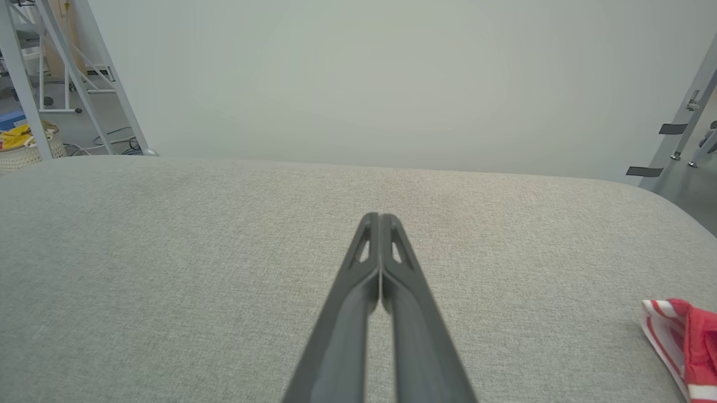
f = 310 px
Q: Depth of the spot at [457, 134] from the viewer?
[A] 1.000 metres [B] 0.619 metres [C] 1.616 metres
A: [B] 0.619 metres
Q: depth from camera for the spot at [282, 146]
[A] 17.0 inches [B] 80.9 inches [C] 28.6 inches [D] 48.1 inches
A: [C] 28.6 inches
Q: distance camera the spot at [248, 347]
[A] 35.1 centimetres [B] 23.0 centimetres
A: [B] 23.0 centimetres
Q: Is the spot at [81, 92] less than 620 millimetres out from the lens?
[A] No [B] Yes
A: [A] No
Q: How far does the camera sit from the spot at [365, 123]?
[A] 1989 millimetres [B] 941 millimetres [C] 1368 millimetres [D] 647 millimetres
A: [D] 647 millimetres
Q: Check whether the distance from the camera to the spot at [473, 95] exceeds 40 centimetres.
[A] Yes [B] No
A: [A] Yes
